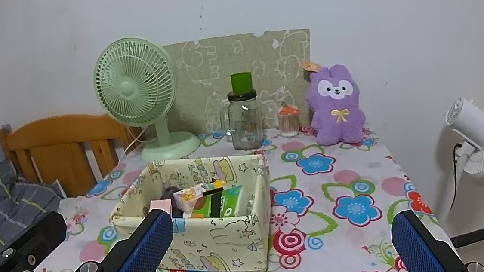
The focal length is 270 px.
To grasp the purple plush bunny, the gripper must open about 11.8 cm.
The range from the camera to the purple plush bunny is 65.3 cm.
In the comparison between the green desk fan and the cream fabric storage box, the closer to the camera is the cream fabric storage box.
